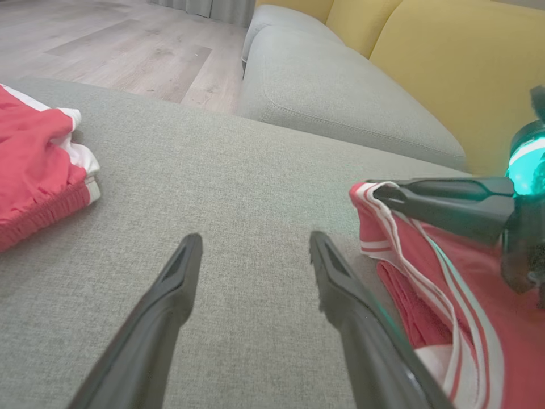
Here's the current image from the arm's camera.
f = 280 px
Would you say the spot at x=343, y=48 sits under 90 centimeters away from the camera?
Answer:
No.
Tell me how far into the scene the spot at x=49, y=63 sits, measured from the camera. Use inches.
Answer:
48.3 inches.
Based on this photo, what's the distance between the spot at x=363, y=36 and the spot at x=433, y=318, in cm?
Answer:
About 179.6 centimeters, straight-line.
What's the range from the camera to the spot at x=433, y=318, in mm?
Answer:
Depth: 185 millimeters.
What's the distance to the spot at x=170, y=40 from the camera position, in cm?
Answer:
Roughly 203.9 centimeters from the viewpoint.
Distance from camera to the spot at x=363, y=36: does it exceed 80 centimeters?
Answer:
Yes.
